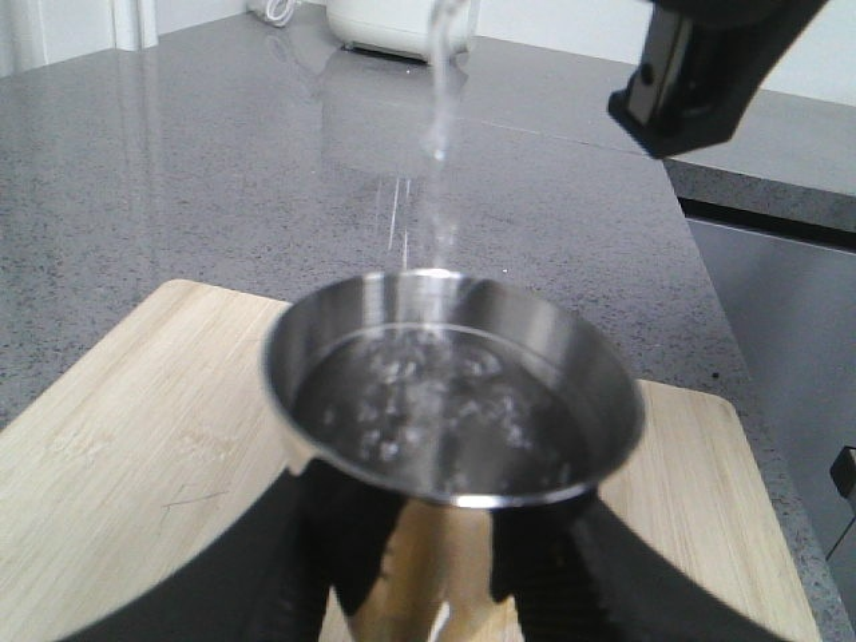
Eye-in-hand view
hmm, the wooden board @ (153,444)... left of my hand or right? left
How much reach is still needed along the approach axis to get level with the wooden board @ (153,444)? 10.6 centimetres
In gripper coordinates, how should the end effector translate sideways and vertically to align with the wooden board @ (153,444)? left by 9.6 centimetres and down by 6.1 centimetres
